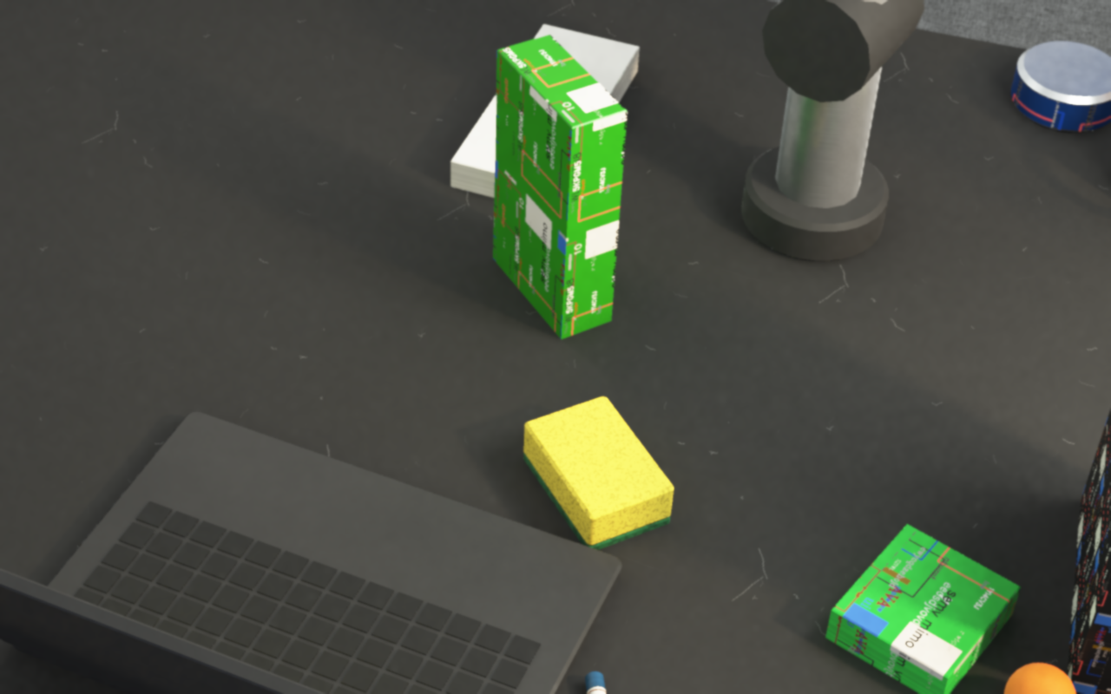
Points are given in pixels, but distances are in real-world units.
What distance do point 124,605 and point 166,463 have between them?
0.12m

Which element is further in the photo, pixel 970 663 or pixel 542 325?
pixel 542 325

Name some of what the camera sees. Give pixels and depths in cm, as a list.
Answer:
- box [557, 184]: 125.5 cm
- sponge [597, 474]: 119.5 cm

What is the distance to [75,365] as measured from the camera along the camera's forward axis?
1.30 metres

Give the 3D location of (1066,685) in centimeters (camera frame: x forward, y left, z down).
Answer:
(108.5, -28.6, 19.0)

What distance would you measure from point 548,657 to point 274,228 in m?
0.44

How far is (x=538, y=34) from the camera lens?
156.0 cm

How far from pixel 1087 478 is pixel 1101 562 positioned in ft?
0.48

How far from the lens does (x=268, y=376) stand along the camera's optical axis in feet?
4.25

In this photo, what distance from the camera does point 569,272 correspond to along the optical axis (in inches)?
50.91

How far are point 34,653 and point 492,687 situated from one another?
265mm

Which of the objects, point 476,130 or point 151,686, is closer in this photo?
point 151,686

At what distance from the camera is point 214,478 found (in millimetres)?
1210

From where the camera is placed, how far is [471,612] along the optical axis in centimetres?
113.9

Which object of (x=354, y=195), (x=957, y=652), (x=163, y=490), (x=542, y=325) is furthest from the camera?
(x=354, y=195)

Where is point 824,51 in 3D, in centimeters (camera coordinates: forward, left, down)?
(129.0, -17.9, -19.7)

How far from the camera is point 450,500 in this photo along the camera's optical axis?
1204 mm

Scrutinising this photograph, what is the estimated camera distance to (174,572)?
115.2 cm
